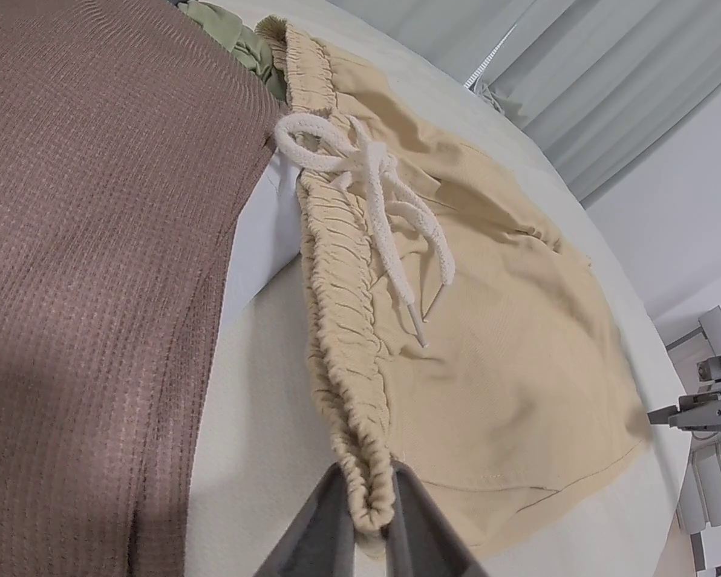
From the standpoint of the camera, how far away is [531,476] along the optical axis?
5.47 inches

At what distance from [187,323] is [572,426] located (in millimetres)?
239

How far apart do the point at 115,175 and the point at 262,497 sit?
113 mm

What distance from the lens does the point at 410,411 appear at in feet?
0.425

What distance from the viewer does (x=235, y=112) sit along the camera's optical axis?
0.422 feet

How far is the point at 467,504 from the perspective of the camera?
119mm

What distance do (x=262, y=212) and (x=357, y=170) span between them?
4.7 centimetres

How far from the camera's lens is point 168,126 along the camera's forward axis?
9.9cm

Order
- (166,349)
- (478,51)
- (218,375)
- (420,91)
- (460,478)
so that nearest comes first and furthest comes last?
1. (166,349)
2. (218,375)
3. (460,478)
4. (420,91)
5. (478,51)

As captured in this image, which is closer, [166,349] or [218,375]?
[166,349]

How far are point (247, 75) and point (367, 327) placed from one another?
16.1cm

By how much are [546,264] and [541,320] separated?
0.064m

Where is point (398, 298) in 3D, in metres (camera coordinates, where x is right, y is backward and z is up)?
(0.017, -0.136, -0.004)

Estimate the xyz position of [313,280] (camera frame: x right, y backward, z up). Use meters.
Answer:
(-0.016, -0.107, 0.003)

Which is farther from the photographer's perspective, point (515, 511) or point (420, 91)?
point (420, 91)

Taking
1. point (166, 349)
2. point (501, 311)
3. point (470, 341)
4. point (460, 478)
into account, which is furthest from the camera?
point (501, 311)

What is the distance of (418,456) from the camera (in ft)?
0.395

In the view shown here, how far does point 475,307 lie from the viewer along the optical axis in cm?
18.8

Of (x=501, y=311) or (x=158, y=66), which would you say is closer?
(x=158, y=66)

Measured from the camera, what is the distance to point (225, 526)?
0.250 feet

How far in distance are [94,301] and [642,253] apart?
247.6cm

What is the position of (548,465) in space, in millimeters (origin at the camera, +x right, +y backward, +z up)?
(110, -150, -102)

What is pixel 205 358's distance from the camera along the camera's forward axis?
0.299 ft
